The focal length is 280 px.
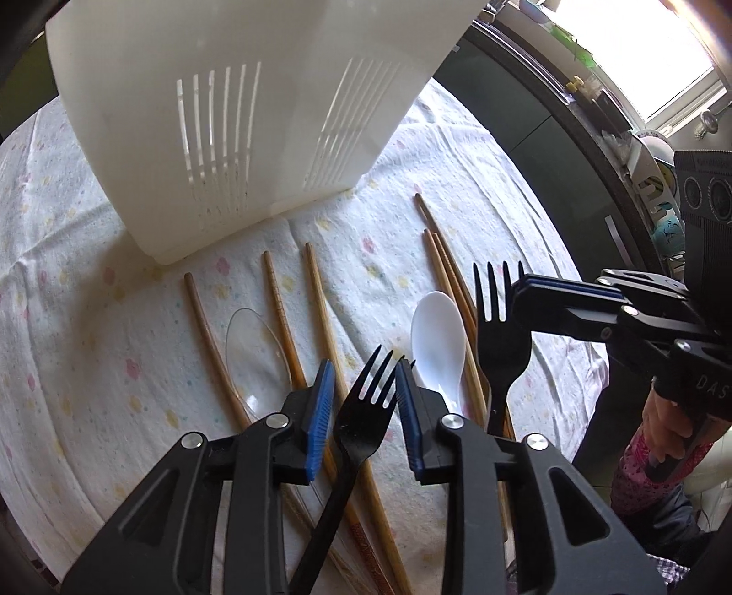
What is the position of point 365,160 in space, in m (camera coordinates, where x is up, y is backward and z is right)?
(0.076, -0.142, 0.001)

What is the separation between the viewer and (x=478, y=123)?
0.904ft

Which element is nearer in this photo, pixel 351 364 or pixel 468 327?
pixel 351 364

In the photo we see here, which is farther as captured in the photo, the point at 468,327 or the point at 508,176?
the point at 508,176

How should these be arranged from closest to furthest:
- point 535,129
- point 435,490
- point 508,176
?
point 435,490
point 508,176
point 535,129

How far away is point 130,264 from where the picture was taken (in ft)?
0.35

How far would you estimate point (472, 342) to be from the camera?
16.8 centimetres

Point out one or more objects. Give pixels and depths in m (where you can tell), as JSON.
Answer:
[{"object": "white slotted utensil basket", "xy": [238, 115], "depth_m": 0.065}, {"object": "clear spoon", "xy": [256, 339]}, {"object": "white spoon", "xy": [437, 339], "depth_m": 0.149}, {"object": "black plastic fork", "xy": [501, 330], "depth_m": 0.109}]

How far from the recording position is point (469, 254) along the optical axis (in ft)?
0.64

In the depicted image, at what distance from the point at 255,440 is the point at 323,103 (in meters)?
0.11

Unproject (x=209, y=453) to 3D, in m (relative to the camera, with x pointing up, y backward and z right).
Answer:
(-0.046, -0.066, -0.046)

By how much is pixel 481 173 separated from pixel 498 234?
0.234ft

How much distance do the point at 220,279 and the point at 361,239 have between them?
0.269 feet

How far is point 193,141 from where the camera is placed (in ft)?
0.21

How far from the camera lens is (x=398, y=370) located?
0.377 ft

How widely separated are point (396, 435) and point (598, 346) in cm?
27.9

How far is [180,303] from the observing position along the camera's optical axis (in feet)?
0.37

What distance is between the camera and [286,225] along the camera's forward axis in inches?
5.70
